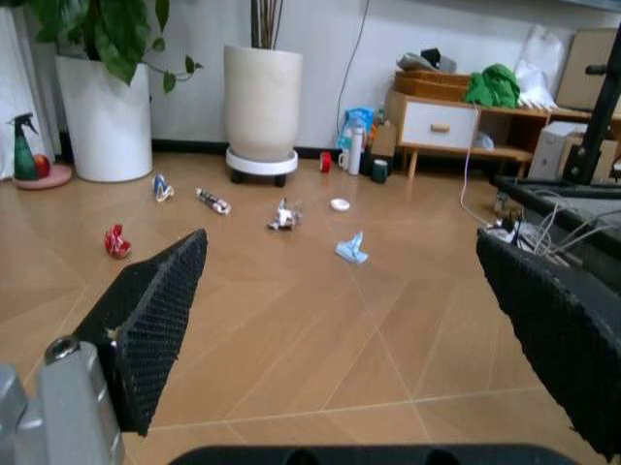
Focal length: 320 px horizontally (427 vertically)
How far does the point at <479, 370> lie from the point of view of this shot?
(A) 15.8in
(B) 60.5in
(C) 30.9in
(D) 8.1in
C
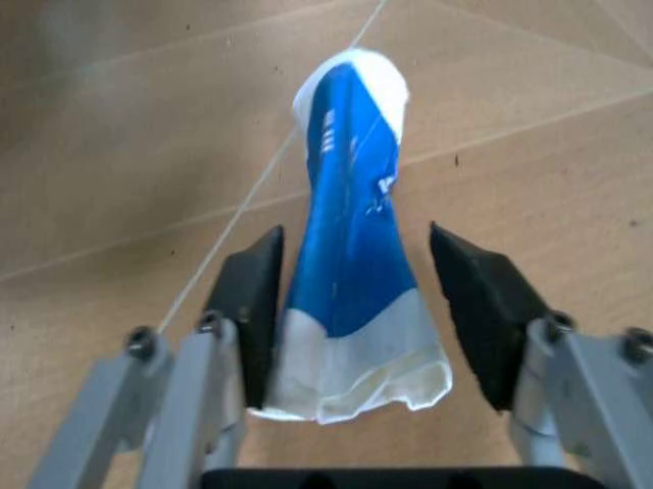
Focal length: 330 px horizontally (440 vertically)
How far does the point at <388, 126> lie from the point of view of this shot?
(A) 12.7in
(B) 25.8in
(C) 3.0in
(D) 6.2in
D
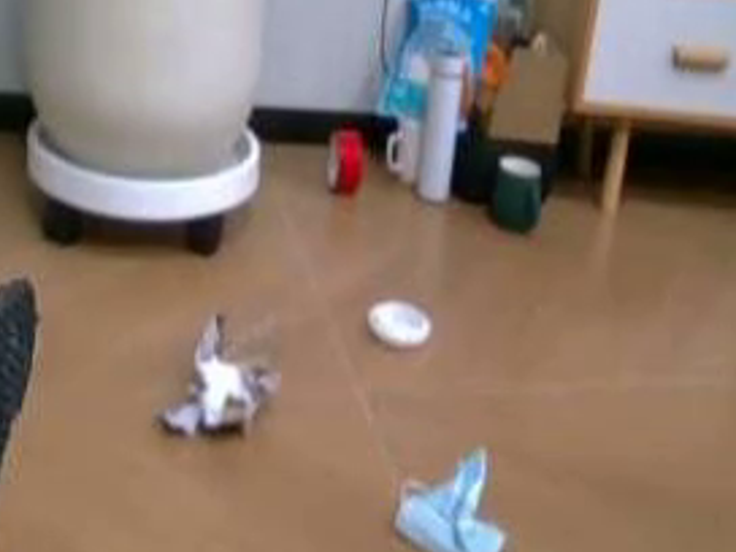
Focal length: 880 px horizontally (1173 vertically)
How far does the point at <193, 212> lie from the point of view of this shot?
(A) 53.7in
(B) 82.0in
A
